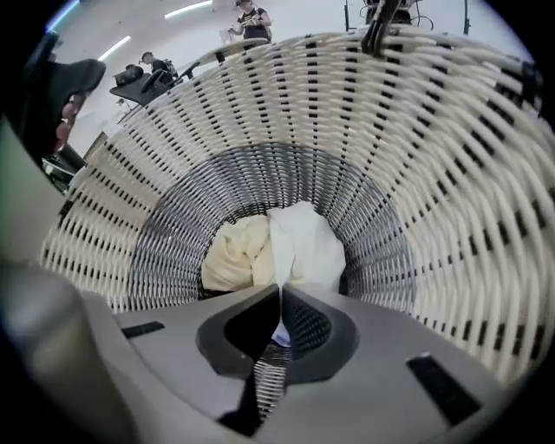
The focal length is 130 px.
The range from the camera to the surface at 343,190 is 18.3 cm.
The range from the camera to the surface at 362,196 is 15.5 cm.
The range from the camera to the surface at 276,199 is 30.5 cm.
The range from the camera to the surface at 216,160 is 22.5 cm.
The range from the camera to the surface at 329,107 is 11.4 cm.
